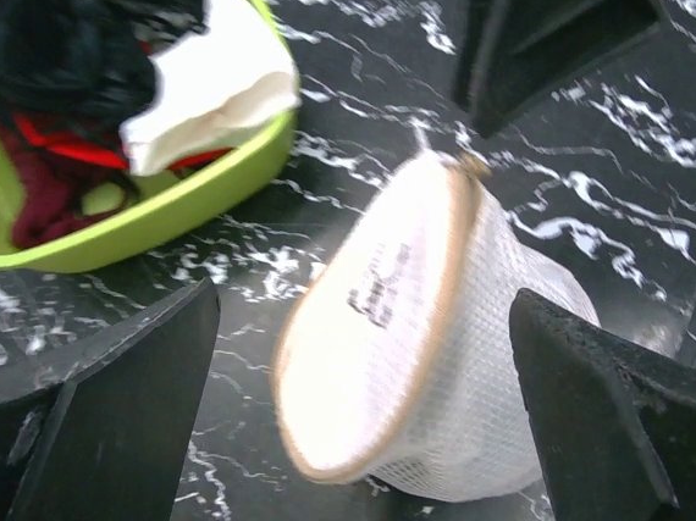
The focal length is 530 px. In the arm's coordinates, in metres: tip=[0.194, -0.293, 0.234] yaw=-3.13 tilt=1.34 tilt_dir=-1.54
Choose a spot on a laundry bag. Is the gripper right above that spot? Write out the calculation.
Laundry bag: pixel (397, 392)
Spot straight below the gripper: (383, 356)
Gap right in the picture ~ 0.006 m
Gap up in the picture ~ -0.015 m
Picture right, in the arm's axes = (cos(yaw), sin(yaw)) = (cos(-3.13), sin(-3.13)) = (-1.000, -0.012)
Picture up, in the arm's axes = (-sin(yaw), cos(yaw)) = (0.012, -1.000)
Move = gap right * picture right + gap up * picture up = 0.006 * (-1.000, -0.012) + (-0.015) * (0.012, -1.000) = (-0.006, 0.015) m
Target = tip + move = (0.194, -0.293) + (-0.006, 0.015) = (0.188, -0.278) m
Distance to move = sqrt((-0.006)**2 + 0.015**2) = 0.016 m
Lined up (within 0.02 m)? 0.016 < 0.02, so yes
